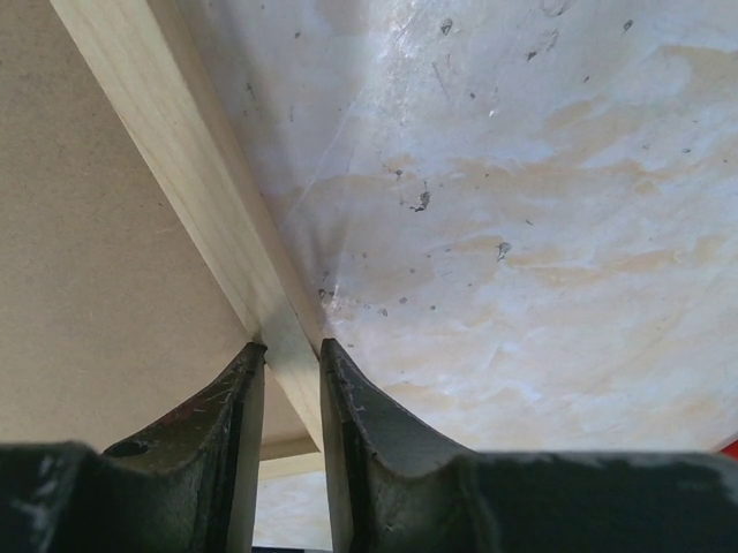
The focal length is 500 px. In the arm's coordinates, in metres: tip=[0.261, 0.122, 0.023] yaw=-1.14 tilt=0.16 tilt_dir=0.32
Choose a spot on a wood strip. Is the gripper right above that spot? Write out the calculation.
Wood strip: pixel (129, 33)
Spot straight below the gripper: (291, 348)
Offset right in the image: about -0.028 m
Offset up in the image: about 0.089 m
Image right, in the arm's axes = (cos(yaw), sin(yaw)) = (cos(-1.14), sin(-1.14)) = (0.418, -0.909)
Image up, in the arm's axes = (-sin(yaw), cos(yaw)) = (0.909, 0.418)
Move = offset right * image right + offset up * image up = -0.028 * (0.418, -0.909) + 0.089 * (0.909, 0.418) = (0.069, 0.063) m
Goal = tip + move = (0.261, 0.122) + (0.069, 0.063) = (0.330, 0.185) m
Distance to move = sqrt(0.069^2 + 0.063^2) = 0.093 m
Lined up (within 0.02 m)? 0.093 >= 0.02, so no
